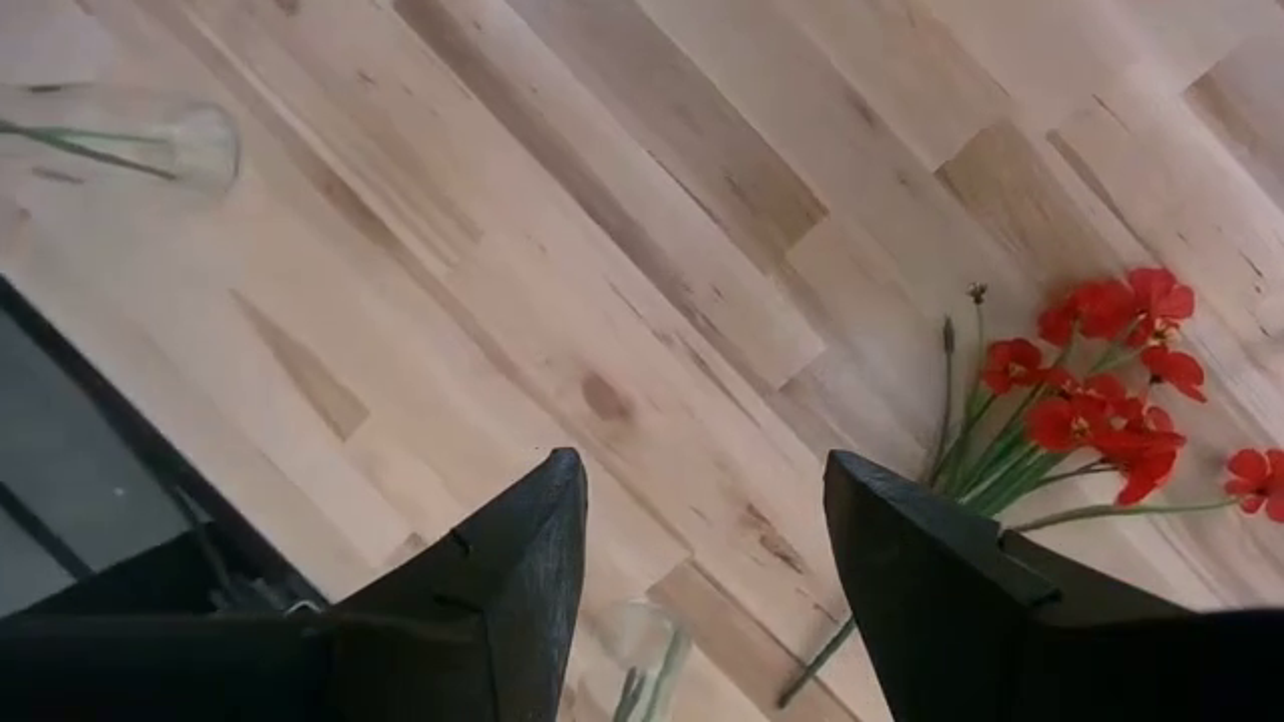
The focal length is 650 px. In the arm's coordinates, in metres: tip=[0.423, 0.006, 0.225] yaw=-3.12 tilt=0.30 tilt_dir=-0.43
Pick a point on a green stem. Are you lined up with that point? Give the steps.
Green stem: at (1104, 510)
Going straight down, the gripper lands at: (800, 298)
Gap right in the image: about 0.149 m
Gap up in the image: about -0.096 m
Image right, in the arm's axes = (cos(yaw), sin(yaw)) = (cos(-3.12), sin(-3.12)) = (-1.000, -0.022)
Image up, in the arm's axes = (-sin(yaw), cos(yaw)) = (0.022, -1.000)
Move = gap right * image right + gap up * image up = 0.149 * (-1.000, -0.022) + (-0.096) * (0.022, -1.000) = (-0.151, 0.093) m
Goal = tip + move = (0.423, 0.006) + (-0.151, 0.093) = (0.272, 0.099) m
Distance to move = sqrt((-0.151)^2 + 0.093^2) = 0.177 m
Lined up (within 0.02 m)? 0.177 >= 0.02, so no
